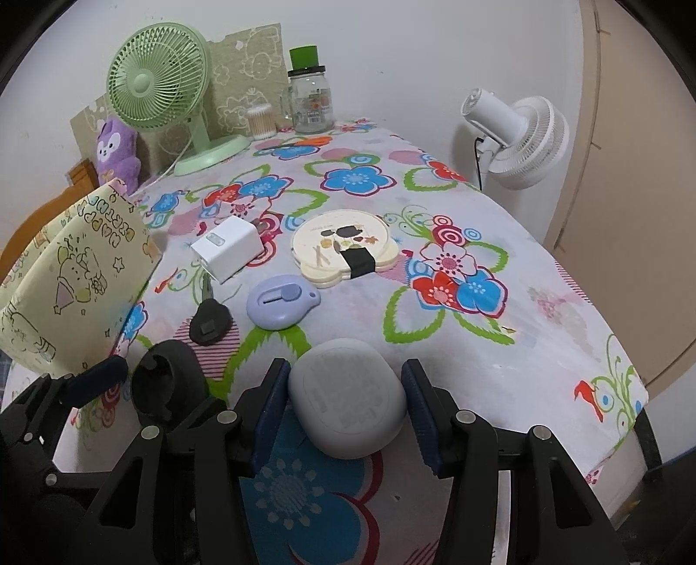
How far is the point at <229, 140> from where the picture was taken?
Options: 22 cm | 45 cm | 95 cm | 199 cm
45 cm
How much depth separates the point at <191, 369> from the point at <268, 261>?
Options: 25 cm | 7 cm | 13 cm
7 cm
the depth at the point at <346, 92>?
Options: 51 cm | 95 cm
51 cm
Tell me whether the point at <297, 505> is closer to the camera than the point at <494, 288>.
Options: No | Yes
Yes
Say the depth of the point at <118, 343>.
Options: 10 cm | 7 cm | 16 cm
16 cm
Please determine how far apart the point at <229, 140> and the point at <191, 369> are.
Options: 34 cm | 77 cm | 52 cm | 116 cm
52 cm
